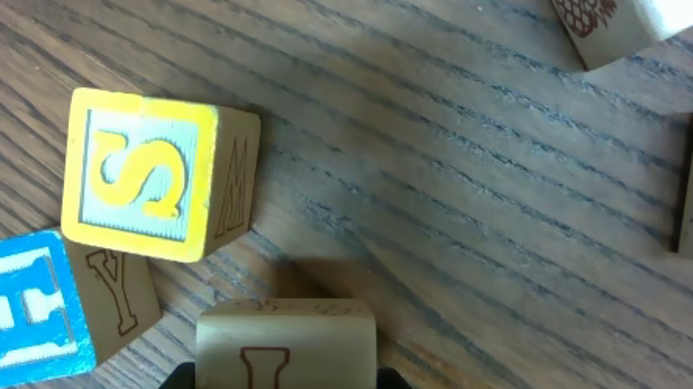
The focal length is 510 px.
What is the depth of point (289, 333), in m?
0.09
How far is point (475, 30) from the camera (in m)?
0.11
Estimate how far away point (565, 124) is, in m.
0.11
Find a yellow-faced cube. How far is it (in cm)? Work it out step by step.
Pixel: (163, 153)
Opposite edges: (149, 255), (168, 100)
Size in pixels = sqrt((168 - 149)**2 + (255 - 100)**2) = 156 px
Physical size ~ 3.0 cm
Depth = focal length * physical size / size in pixels = 510 * 3.0 / 156 = 9.8 cm
